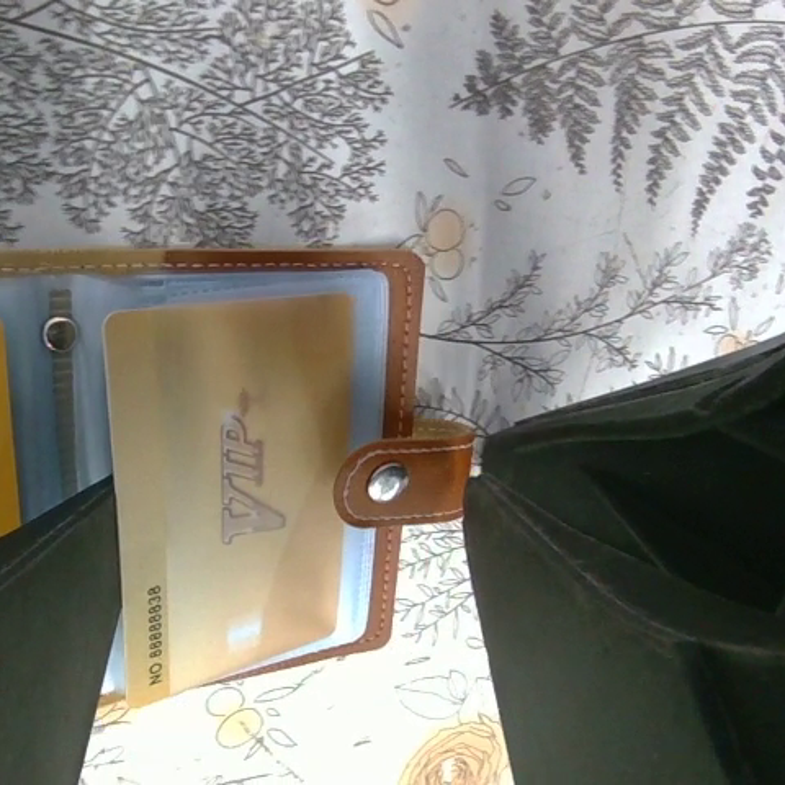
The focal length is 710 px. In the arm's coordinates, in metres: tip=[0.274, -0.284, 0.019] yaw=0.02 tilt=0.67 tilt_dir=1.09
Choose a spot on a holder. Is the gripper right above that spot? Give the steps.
Holder: at (411, 344)
Where the gripper would land: (295, 481)
Error right in the image ~ 0.034 m
Error up in the image ~ 0.025 m
Image right, in the arm's axes = (cos(yaw), sin(yaw)) = (cos(0.02), sin(0.02)) = (1.000, 0.020)
Image up, in the arm's axes = (-sin(yaw), cos(yaw)) = (-0.020, 1.000)
Move = error right * image right + error up * image up = 0.034 * (1.000, 0.020) + 0.025 * (-0.020, 1.000) = (0.034, 0.026) m
Goal = tip + move = (0.274, -0.284) + (0.034, 0.026) = (0.308, -0.258) m
Length of the move = sqrt(0.034**2 + 0.026**2) = 0.043 m
Lined up (within 0.02 m)? 0.043 >= 0.02, so no
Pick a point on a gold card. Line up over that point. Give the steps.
Gold card: at (228, 444)
Where the gripper would land: (295, 481)
Error right in the image ~ -0.016 m
Error up in the image ~ 0.011 m
Image right, in the arm's axes = (cos(yaw), sin(yaw)) = (cos(0.02), sin(0.02)) = (1.000, 0.020)
Image up, in the arm's axes = (-sin(yaw), cos(yaw)) = (-0.020, 1.000)
Move = error right * image right + error up * image up = -0.016 * (1.000, 0.020) + 0.011 * (-0.020, 1.000) = (-0.016, 0.011) m
Goal = tip + move = (0.274, -0.284) + (-0.016, 0.011) = (0.258, -0.273) m
Length of the move = sqrt((-0.016)**2 + 0.011**2) = 0.019 m
Lined up already (within 0.02 m)? 0.019 < 0.02, so yes
